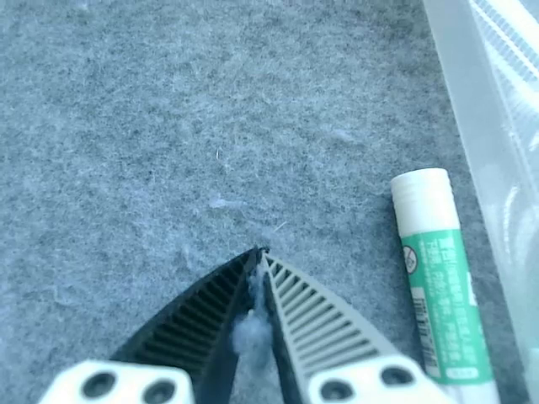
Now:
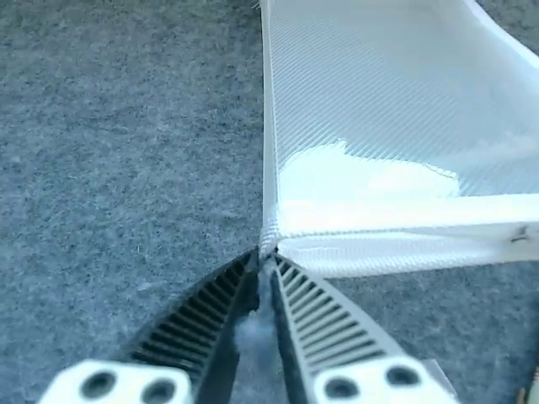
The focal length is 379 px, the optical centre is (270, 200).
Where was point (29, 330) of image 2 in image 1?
[39, 231]
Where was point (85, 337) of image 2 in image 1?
[107, 253]
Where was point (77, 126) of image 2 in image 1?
out of view
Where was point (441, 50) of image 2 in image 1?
out of view
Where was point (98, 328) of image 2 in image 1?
[123, 244]
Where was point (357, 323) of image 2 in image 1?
on the gripper
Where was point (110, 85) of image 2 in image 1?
out of view
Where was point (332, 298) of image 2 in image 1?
on the gripper
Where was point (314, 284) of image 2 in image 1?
on the gripper
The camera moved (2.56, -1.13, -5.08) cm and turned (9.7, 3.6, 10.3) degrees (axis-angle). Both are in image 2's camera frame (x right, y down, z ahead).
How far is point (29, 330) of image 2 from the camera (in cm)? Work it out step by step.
In image 1: (39, 231)
Lens distortion: small
With the camera's turn undone = (39, 231) rotated by (-9.7, -3.6, -10.3) degrees = (11, 347)
Shift in x = 11 - 29 = -18 px
Pixels from centre = 11 - 270 = -259 px
Depth = (focal length * move right - pixels from centre * move ahead) / shift = (379 * 2.56 - (-259) * (-5.08)) / (-18) = (970.24 - 1315.72) / (-18) = -345.48 / (-18) = 19.2 cm
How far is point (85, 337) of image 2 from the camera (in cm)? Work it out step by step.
In image 1: (107, 253)
Lens distortion: small
With the camera's turn undone = (107, 253) rotated by (-9.7, -3.6, -10.3) degrees = (89, 356)
Shift in y = 356 - 337 = 19 px
Pixels from centre = 356 - 200 = 156 px
Depth = (focal length * move down - pixels from centre * move ahead) / shift = (379 * (-1.13) - 156 * (-5.08)) / 19 = (-428.27 - (-792.48)) / 19 = 364.21 / 19 = 19.2 cm
